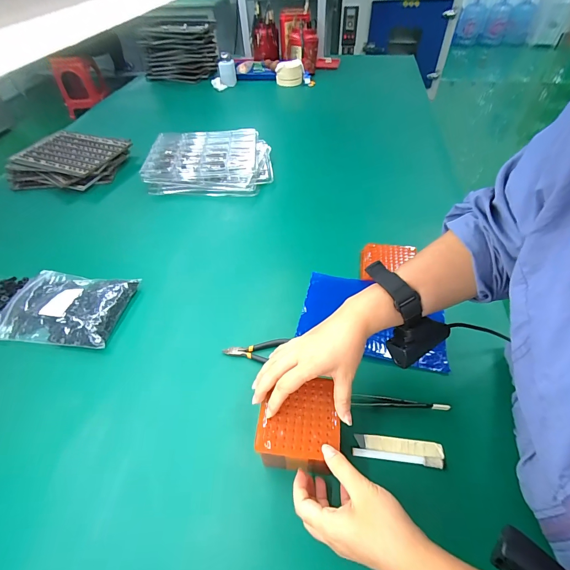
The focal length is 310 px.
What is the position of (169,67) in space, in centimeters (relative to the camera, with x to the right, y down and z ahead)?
(-43.7, -82.3, 118.7)

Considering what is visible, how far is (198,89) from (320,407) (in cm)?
123.5

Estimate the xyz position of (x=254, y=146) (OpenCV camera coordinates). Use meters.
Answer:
(-0.076, -0.350, 0.796)

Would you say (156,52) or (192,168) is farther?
(156,52)

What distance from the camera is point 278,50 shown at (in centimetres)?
129.2

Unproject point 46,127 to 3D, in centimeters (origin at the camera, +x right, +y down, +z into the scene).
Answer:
(-93.8, -62.1, 123.3)

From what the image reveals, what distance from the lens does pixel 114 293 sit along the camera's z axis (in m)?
0.52

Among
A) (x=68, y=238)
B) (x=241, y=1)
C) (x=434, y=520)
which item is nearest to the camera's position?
(x=434, y=520)

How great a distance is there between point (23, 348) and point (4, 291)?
0.500 feet

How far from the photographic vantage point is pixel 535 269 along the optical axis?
0.25m

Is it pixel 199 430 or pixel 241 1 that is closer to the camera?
pixel 199 430

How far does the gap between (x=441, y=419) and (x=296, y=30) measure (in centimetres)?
132.2

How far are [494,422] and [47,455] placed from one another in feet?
1.93

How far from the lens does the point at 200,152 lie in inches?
30.94

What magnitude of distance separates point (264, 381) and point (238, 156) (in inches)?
23.30

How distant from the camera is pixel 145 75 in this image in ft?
3.92

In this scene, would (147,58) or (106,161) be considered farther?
(147,58)

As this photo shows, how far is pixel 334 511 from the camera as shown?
284 mm

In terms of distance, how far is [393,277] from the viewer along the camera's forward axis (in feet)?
1.14

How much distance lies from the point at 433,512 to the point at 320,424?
148 millimetres

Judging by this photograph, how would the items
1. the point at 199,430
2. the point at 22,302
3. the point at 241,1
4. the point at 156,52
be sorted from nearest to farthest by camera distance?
the point at 199,430 < the point at 22,302 < the point at 156,52 < the point at 241,1

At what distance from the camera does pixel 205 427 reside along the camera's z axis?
0.47 meters

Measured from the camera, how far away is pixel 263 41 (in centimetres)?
122.5
